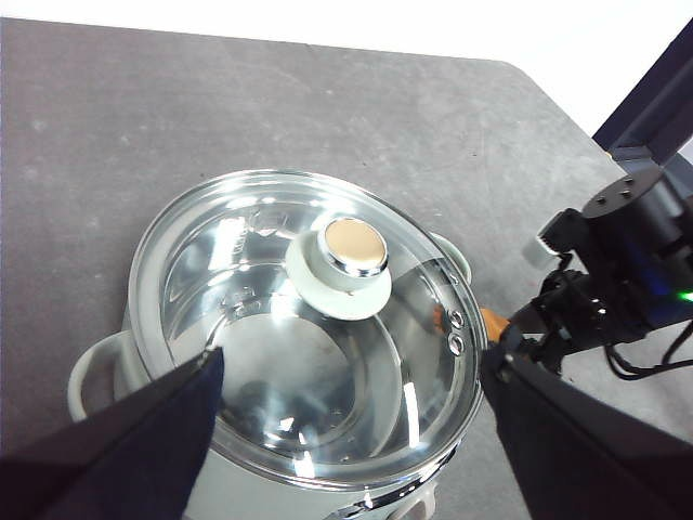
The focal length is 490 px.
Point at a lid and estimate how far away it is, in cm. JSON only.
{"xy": [314, 381], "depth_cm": 42.0}
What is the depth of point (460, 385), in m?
0.331
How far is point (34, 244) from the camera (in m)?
0.426
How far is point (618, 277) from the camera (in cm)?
36.6
